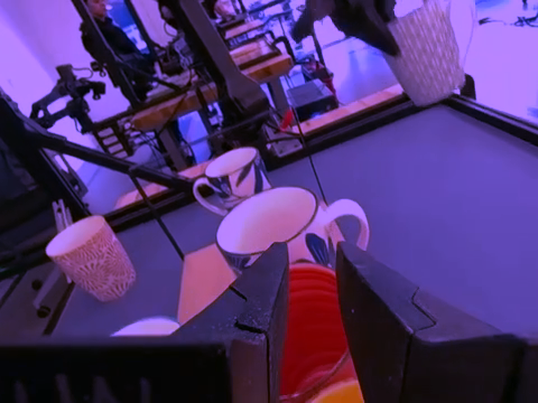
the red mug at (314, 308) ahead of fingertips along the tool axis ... 96 mm
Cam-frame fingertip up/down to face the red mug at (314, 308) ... down
